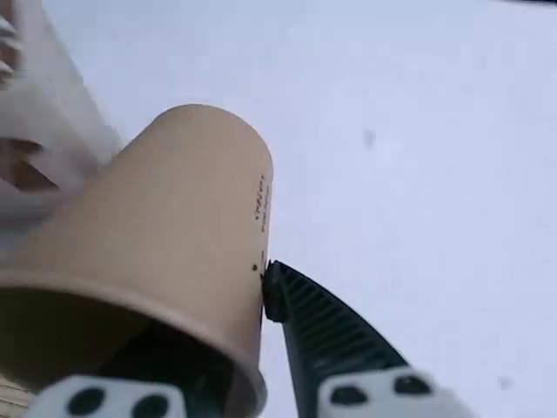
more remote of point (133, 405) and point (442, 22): point (442, 22)
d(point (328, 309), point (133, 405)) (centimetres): 5.4
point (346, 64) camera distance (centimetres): 35.6
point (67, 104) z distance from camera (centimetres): 18.6
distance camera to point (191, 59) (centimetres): 33.4
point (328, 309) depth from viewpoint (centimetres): 10.8
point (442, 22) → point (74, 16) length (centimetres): 33.4
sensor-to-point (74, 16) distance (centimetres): 32.6
